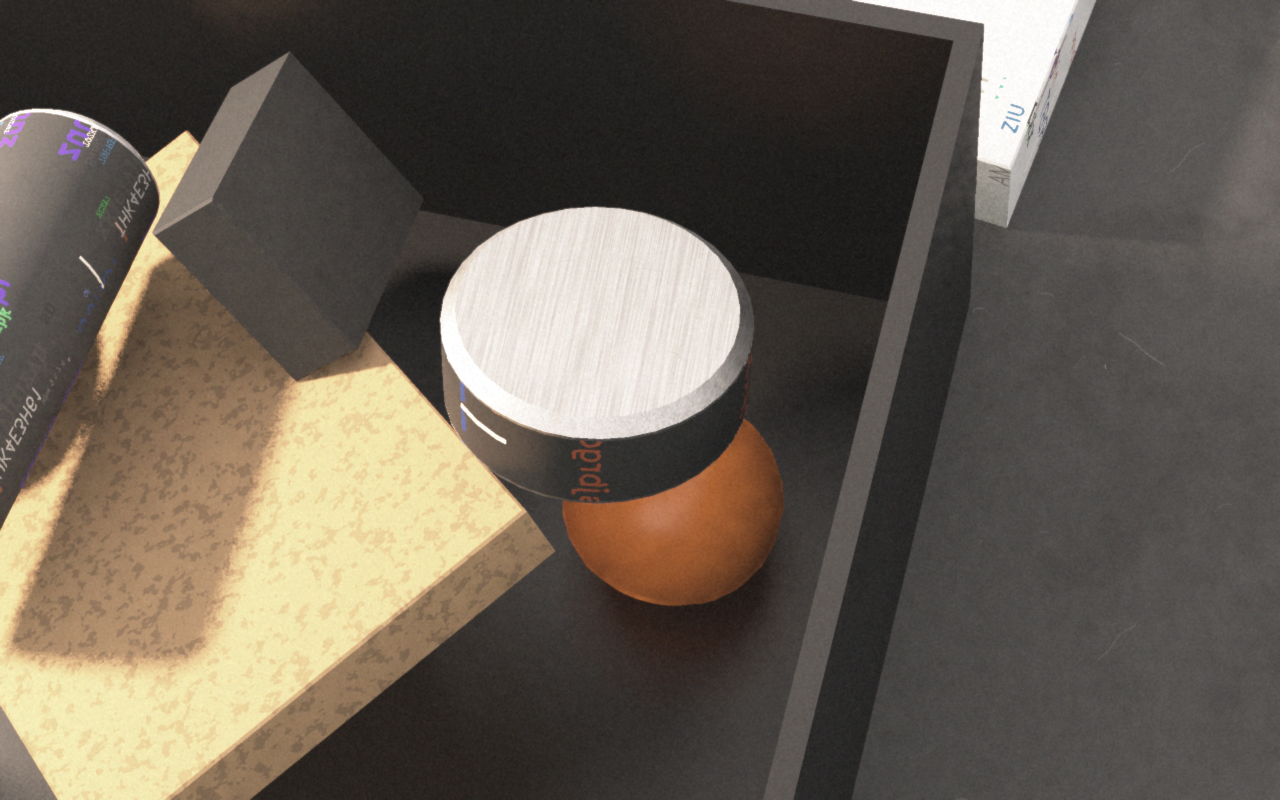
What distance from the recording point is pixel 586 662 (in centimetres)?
89.6

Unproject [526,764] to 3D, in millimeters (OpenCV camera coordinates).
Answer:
(-35, 113, 884)

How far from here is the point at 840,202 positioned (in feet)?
2.914

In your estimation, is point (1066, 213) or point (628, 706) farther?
point (1066, 213)

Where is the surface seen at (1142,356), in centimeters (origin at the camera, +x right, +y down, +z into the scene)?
(16.4, -1.4, 92.9)

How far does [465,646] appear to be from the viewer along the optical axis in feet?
2.959

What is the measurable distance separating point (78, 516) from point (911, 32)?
27.5 centimetres

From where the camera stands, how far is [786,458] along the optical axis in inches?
36.24

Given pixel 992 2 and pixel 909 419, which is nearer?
pixel 909 419

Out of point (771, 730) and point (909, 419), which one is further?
point (771, 730)

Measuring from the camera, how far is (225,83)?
0.923m

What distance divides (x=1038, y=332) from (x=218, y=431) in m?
0.279

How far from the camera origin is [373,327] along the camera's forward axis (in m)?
0.953

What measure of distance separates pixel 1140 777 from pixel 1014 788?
38 millimetres

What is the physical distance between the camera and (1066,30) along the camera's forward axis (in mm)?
937

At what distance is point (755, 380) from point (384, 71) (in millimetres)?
158

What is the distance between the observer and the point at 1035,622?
2.930 ft
